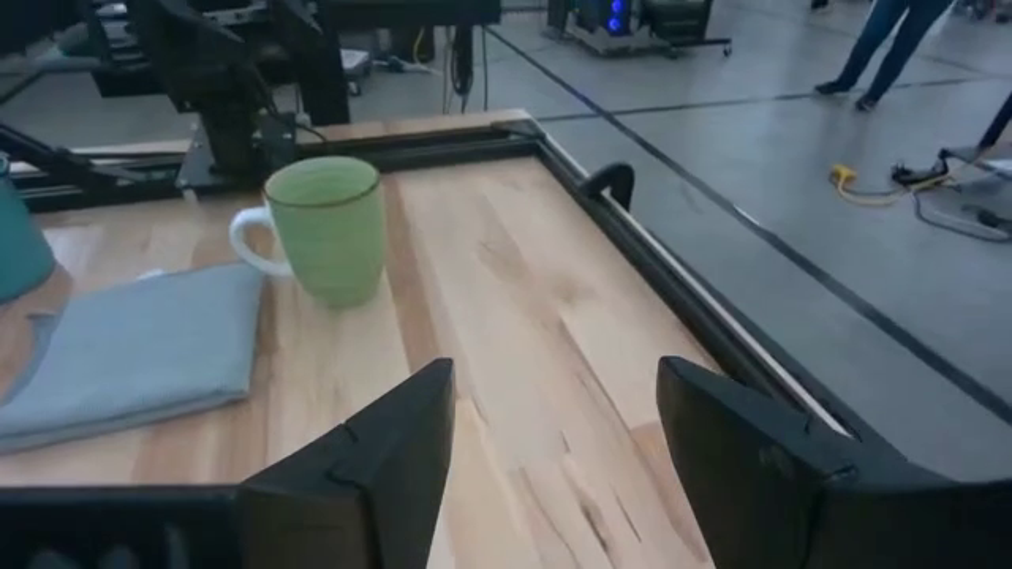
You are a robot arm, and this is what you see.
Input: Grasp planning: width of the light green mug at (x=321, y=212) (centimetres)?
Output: 9.9 centimetres
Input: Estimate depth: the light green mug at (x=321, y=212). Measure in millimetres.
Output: 365 millimetres
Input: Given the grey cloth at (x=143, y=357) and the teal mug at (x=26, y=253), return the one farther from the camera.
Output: The teal mug
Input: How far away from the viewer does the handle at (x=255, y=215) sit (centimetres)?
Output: 39.3 centimetres
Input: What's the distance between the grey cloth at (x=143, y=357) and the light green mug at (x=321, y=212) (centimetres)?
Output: 16.2 centimetres
